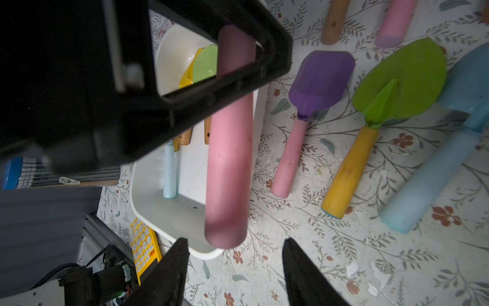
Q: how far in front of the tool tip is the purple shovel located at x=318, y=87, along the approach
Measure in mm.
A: 170 mm in the pointing direction.
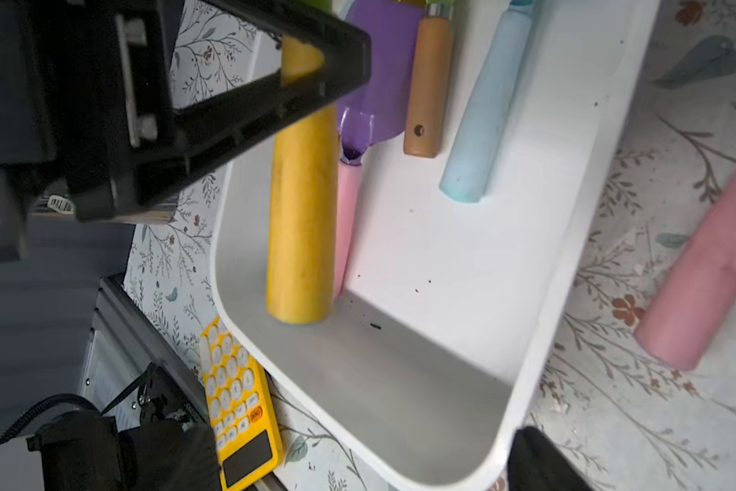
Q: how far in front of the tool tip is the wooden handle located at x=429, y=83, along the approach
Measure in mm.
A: 211 mm in the pointing direction.
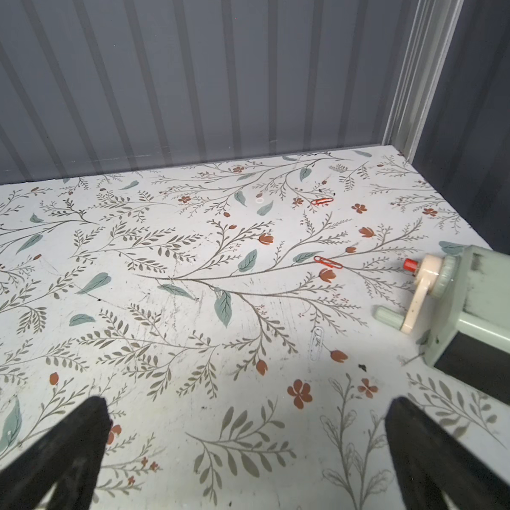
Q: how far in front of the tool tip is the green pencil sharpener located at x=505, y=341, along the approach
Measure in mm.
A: 58 mm in the pointing direction.
